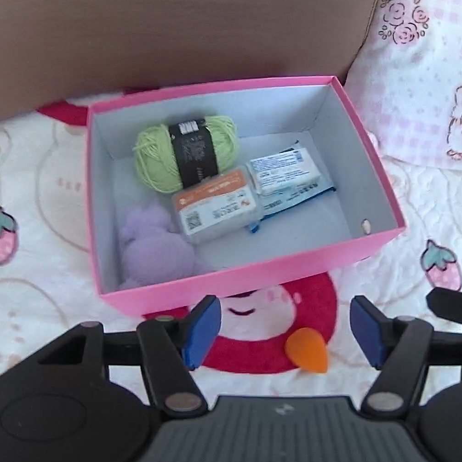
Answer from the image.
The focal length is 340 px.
> Facing the camera, which way do I nudge the orange teardrop sponge so it gets nearer the purple plush toy, my left or right?
[a] left
[b] right
[b]
> If the robot grabbed the purple plush toy when it meant to grab the orange teardrop sponge, did it err to the left or right?
[a] left
[b] right
[a]
